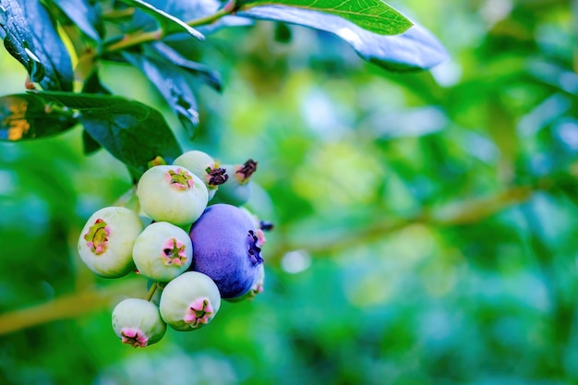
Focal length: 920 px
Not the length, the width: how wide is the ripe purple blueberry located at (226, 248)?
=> Around 15 mm.
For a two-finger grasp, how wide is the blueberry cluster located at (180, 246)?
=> Around 35 mm.
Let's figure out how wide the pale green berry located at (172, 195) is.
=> Around 11 mm.
